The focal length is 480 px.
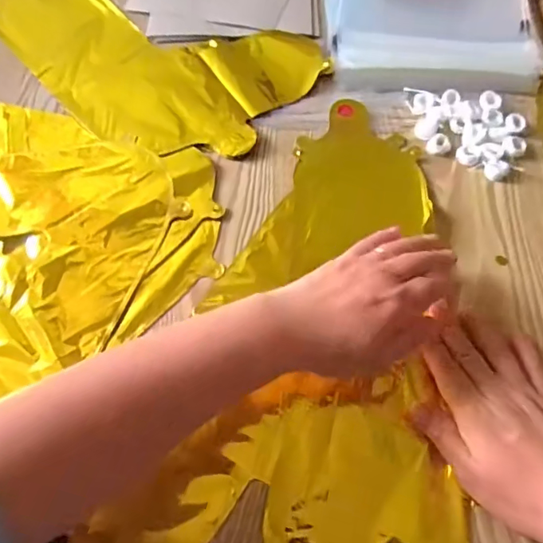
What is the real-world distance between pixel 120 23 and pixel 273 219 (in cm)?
34.8

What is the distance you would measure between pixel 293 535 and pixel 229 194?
281 millimetres

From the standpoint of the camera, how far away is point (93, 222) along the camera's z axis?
1.417ft

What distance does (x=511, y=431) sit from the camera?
302mm

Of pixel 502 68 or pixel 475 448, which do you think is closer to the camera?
pixel 475 448

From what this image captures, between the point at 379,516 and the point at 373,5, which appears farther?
the point at 373,5

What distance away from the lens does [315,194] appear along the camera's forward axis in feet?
1.440

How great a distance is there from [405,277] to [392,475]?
0.439 feet

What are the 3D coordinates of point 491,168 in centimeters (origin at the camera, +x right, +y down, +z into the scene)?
(20.5, -9.6, 44.2)

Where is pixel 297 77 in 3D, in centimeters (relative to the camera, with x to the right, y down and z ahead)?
(2.8, -21.1, 51.1)

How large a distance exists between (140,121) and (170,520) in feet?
1.213

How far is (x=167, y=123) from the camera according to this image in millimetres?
489

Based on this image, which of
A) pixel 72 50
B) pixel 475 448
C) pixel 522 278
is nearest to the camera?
pixel 475 448

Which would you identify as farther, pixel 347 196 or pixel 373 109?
pixel 373 109

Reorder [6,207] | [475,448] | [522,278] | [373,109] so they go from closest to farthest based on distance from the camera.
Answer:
[475,448], [522,278], [6,207], [373,109]

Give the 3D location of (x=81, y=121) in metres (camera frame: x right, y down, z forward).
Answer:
(-0.200, -0.158, 0.496)

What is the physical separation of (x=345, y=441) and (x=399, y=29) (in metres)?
0.445

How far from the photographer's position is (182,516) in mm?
322

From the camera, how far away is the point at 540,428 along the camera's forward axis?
0.304 m

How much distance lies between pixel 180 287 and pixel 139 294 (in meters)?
0.034

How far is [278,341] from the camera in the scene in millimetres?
287

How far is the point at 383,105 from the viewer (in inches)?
19.58

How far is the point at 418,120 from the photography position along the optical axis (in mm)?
480
